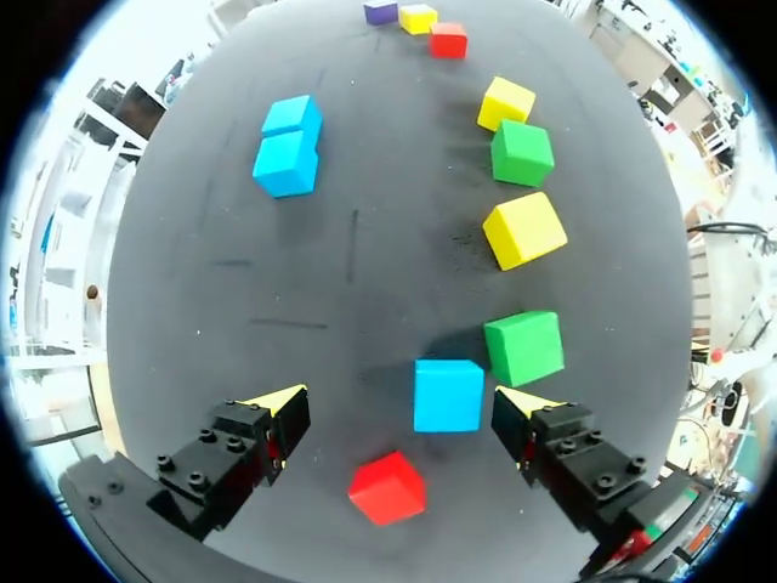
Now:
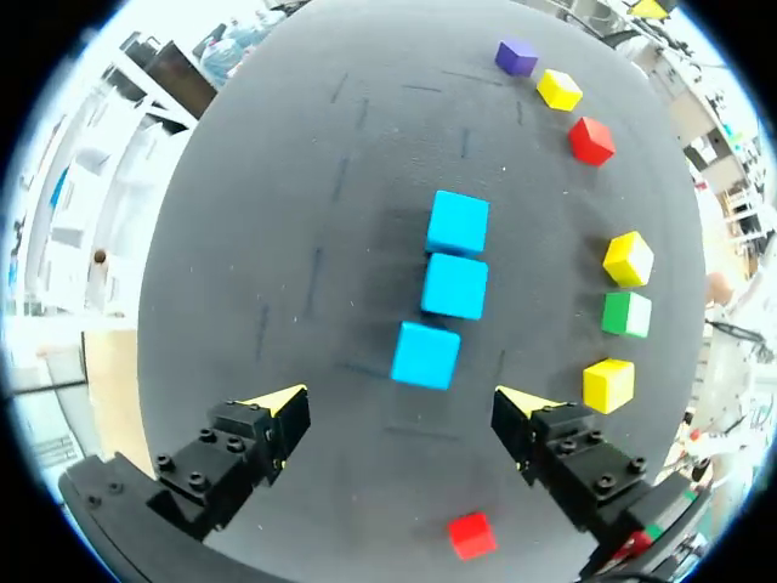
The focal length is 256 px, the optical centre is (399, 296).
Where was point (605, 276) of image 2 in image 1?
[483, 131]
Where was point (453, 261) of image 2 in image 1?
[275, 139]
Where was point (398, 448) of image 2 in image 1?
[266, 346]
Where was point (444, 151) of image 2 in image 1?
[303, 88]
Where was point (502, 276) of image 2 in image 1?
[346, 151]
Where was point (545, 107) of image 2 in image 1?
[407, 35]
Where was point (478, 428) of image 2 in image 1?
[343, 309]
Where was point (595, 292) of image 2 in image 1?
[471, 145]
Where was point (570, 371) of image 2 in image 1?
[456, 227]
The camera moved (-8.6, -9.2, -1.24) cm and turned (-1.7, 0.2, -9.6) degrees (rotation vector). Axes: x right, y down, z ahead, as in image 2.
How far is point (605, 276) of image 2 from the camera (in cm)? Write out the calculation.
Same point in image 1: (483, 131)
Lens distortion: too large to triangulate
Depth: about 15.4 cm
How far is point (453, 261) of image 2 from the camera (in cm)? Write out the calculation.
Same point in image 1: (275, 139)
Lens distortion: too large to triangulate
Depth: about 12.9 cm
